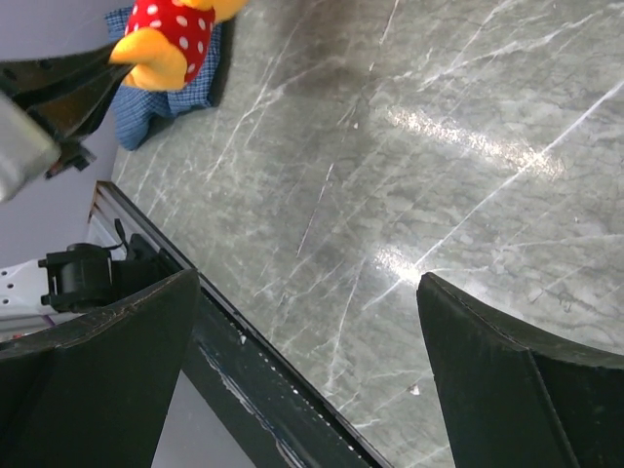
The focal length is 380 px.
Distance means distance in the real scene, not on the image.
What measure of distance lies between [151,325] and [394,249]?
10.10 inches

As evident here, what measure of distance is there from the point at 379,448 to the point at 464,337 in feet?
0.961

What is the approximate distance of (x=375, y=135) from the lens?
355 millimetres

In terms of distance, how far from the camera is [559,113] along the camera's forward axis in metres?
0.261

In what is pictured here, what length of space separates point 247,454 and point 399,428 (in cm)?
21.5

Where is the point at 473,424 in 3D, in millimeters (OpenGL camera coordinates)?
(38, -48, -95)

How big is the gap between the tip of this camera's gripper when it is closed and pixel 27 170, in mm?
148

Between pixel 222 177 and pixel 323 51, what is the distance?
0.205m

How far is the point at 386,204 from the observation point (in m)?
0.346

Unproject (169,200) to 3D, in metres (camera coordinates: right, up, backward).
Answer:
(-0.232, 0.049, -0.591)

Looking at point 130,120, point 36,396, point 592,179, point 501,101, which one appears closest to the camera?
point 36,396

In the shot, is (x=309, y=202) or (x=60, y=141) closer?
(x=60, y=141)

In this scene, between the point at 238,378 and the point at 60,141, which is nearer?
the point at 60,141

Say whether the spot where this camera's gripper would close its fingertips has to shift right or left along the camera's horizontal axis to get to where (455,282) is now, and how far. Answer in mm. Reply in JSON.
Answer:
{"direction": "right", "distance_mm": 113}

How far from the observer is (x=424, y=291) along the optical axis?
13.9cm

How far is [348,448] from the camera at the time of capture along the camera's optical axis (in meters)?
0.360

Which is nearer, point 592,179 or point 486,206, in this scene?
point 592,179

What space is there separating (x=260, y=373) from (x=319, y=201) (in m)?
0.212

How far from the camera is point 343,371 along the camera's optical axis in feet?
1.213

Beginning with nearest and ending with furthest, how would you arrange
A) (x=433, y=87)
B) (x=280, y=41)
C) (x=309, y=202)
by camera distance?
(x=433, y=87)
(x=309, y=202)
(x=280, y=41)

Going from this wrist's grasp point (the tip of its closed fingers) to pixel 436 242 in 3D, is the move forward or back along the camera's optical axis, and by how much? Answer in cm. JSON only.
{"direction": "forward", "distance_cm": 16.5}

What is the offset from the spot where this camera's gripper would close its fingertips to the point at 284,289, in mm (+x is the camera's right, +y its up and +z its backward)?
(-34, -44, -275)

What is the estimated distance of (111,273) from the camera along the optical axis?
1.732ft

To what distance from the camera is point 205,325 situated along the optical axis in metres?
0.514

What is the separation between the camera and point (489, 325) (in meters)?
0.091

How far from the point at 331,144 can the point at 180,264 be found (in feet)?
1.014

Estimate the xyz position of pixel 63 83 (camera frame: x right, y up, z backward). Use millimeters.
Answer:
(-166, 97, -246)
